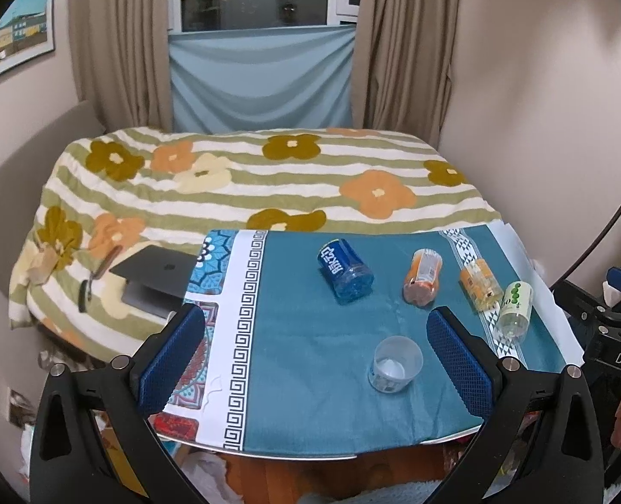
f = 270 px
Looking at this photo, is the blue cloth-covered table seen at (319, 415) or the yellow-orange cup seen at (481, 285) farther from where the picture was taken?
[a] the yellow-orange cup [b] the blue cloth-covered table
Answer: a
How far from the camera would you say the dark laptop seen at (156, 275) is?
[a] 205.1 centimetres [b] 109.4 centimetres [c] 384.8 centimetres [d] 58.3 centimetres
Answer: d
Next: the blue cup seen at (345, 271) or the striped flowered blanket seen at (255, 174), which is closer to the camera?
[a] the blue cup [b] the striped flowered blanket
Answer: a
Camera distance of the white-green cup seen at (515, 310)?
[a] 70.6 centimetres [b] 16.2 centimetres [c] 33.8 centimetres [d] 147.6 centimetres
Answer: c
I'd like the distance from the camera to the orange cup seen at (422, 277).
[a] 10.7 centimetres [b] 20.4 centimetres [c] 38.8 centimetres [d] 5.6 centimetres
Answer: c
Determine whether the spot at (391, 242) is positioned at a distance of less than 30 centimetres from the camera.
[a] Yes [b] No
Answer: b
